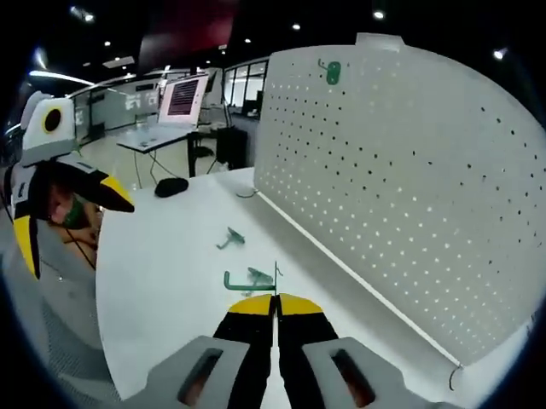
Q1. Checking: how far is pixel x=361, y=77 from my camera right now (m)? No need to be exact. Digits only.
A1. 0.18

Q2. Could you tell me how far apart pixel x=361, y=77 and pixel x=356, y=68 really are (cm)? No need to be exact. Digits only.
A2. 2

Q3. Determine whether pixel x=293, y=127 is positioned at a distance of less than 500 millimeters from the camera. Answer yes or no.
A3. yes

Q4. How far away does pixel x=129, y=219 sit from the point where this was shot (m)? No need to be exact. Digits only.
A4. 0.32

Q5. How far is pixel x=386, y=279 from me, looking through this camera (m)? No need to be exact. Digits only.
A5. 0.24

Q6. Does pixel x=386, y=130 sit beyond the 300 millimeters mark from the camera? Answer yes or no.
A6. no

